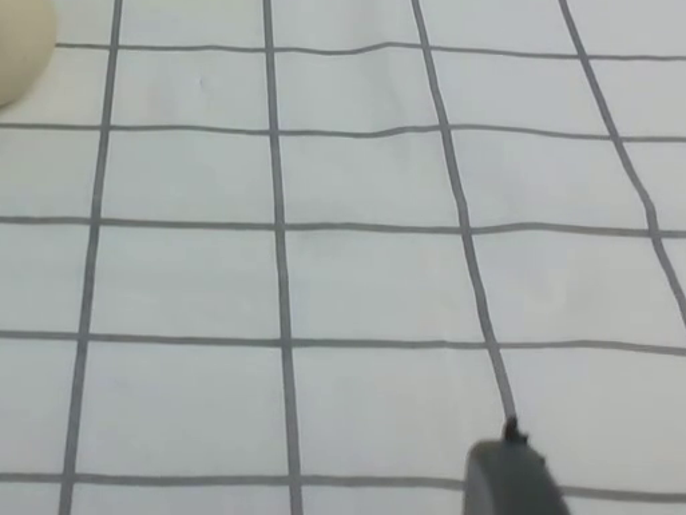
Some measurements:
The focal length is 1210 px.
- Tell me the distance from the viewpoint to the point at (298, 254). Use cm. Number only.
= 31.0
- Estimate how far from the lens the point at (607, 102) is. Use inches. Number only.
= 14.5
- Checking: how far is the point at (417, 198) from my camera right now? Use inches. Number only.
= 13.0
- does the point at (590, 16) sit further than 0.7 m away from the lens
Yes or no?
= no
